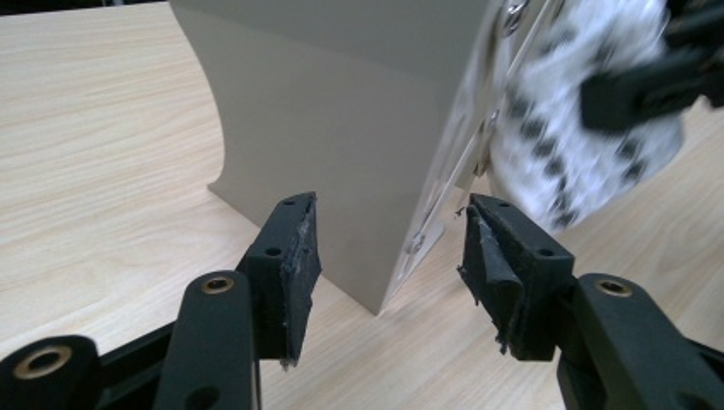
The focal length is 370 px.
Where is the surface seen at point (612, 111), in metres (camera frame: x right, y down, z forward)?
(0.102, -0.038, 0.149)

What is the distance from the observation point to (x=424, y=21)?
0.10 metres

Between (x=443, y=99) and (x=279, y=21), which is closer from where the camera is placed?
(x=443, y=99)

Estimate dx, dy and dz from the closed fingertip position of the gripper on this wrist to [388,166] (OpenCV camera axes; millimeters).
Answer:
(0, -22, 26)

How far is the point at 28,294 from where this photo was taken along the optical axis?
0.18 meters

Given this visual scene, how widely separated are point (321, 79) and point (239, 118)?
64 mm

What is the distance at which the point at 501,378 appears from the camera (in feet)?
0.60

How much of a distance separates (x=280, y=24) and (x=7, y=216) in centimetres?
20.1

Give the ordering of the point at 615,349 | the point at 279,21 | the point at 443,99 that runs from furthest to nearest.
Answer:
the point at 279,21
the point at 443,99
the point at 615,349

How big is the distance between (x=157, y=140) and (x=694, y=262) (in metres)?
0.39

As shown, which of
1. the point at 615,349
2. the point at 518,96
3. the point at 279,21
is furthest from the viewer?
the point at 518,96

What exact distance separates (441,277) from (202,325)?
176 millimetres

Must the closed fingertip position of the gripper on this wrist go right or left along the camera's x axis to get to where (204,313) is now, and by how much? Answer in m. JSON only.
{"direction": "left", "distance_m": 0.036}

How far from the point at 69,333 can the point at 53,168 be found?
4.89 inches

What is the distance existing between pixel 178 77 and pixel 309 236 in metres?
0.30

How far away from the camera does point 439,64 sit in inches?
4.22

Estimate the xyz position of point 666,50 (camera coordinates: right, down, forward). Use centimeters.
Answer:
(12.6, -6.4, 15.2)

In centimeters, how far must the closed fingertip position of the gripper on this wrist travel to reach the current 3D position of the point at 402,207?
3.3

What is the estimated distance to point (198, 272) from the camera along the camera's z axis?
0.20 metres

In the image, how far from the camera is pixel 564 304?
0.07 metres

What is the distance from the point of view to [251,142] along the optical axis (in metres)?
0.18

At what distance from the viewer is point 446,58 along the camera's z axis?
0.10 metres

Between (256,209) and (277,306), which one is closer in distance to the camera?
(277,306)

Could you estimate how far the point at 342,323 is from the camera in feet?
0.63

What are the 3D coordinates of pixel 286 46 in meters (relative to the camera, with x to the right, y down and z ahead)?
(-0.028, -0.059, 0.138)

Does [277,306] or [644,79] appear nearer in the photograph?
[277,306]

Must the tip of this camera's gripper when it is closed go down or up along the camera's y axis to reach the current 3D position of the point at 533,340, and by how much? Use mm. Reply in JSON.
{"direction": "down", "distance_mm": 21}
